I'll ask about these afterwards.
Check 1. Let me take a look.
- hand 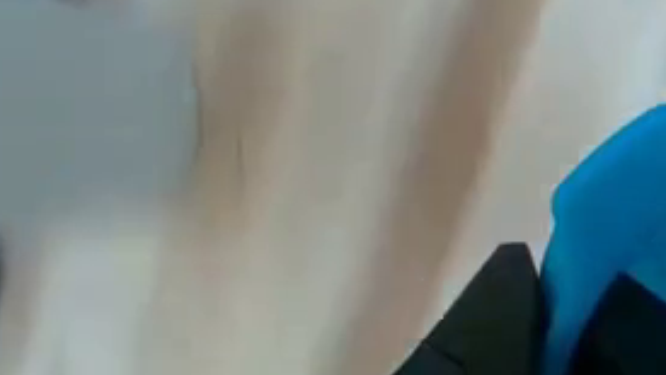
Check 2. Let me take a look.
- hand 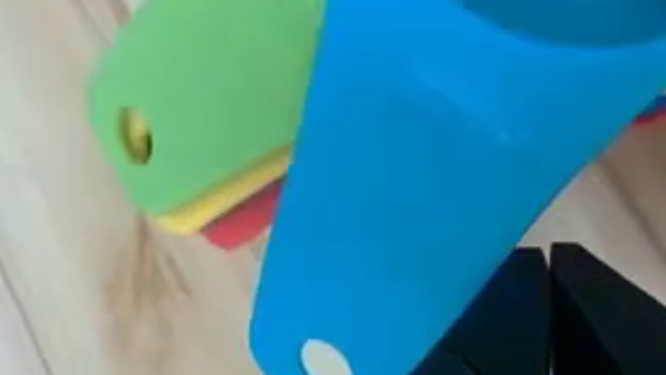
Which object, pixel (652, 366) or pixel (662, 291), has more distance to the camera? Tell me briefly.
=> Pixel (662, 291), I'd say.
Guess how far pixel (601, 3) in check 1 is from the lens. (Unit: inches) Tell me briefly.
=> Somewhere near 9.4 inches.
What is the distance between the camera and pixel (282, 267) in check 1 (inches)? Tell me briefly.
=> Somewhere near 12.4 inches.
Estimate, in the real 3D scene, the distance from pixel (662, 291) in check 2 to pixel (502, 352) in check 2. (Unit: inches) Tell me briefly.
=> Looks like 3.9 inches.
